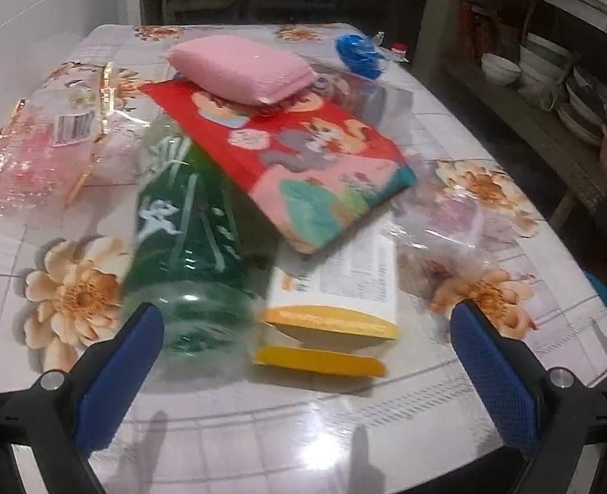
What is the distance between the camera and point x=253, y=223?
22.1 centimeters

Find the real distance, not the image one, between point x=76, y=231 and point x=332, y=347.
20.7 centimeters

Say the depth of point x=95, y=106.
23.7 centimeters

Is point x=76, y=231 farther from the camera than point x=284, y=225?
yes

what is the distance from camera to point x=487, y=75 minus the distance to point x=332, y=347
68.2 centimeters

Can you estimate how far point x=95, y=106 is from point x=487, y=75?
102.4 centimeters

